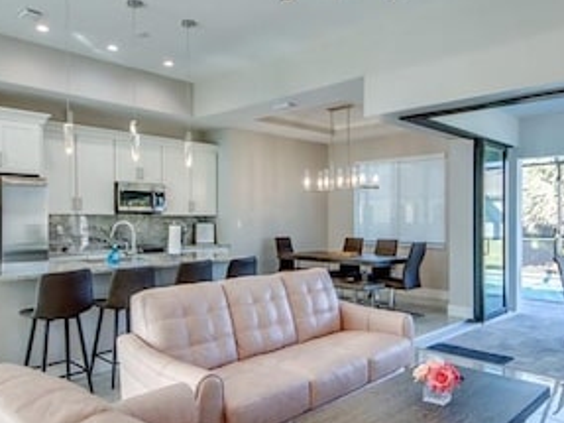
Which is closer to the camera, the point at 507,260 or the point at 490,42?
the point at 490,42

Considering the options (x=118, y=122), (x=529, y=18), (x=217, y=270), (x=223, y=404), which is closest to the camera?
(x=223, y=404)

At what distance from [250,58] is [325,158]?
4255mm

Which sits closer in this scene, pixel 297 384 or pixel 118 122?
pixel 297 384

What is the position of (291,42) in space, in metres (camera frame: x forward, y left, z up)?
(5.36, -0.10, 1.83)

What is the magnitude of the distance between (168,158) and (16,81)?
2.38m

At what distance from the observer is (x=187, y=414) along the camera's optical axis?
2106mm

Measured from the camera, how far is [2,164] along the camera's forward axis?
5.32 m

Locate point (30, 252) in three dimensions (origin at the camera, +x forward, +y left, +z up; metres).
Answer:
(5.57, 2.91, -0.48)

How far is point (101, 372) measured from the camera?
423cm

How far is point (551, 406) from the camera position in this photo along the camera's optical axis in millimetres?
3563

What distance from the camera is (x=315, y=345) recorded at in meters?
3.41

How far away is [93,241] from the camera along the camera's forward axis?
681 cm

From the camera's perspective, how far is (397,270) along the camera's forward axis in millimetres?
8174

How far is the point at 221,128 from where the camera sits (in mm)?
7882

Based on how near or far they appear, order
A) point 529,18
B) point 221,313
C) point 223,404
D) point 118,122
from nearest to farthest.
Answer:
point 223,404 → point 221,313 → point 529,18 → point 118,122

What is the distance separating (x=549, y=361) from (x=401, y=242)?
4.18 metres

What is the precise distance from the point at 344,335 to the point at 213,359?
1.13 m

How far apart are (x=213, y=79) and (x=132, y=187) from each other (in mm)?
1854

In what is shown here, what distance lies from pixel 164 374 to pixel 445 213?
6750mm

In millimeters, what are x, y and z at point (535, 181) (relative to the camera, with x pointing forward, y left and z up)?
(7790, -3946, 453)

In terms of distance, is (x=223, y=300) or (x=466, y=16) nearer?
(x=223, y=300)

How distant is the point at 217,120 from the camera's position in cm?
714
